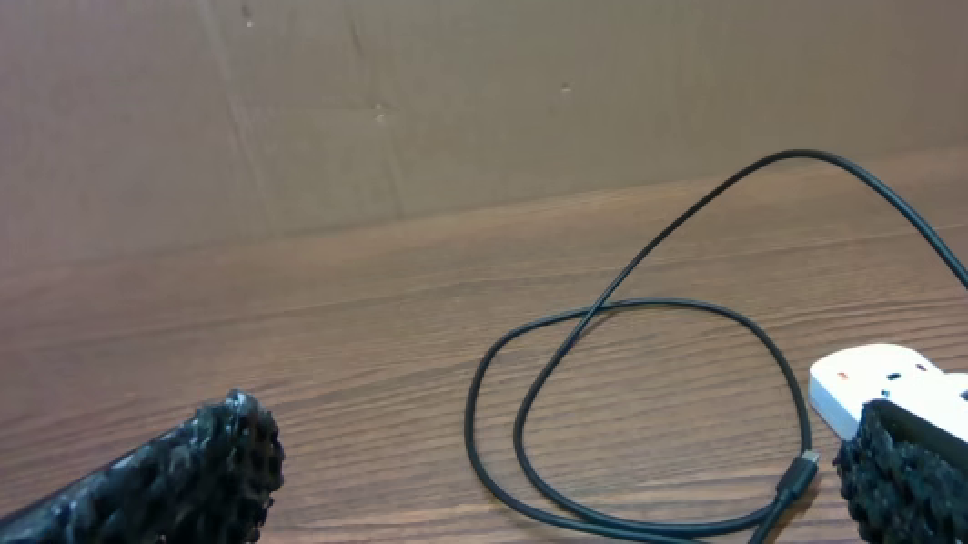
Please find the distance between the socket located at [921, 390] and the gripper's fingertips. Around 9.1 inches.
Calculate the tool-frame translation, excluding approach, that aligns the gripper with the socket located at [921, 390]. Right 6.1 inches / down 4.3 inches.
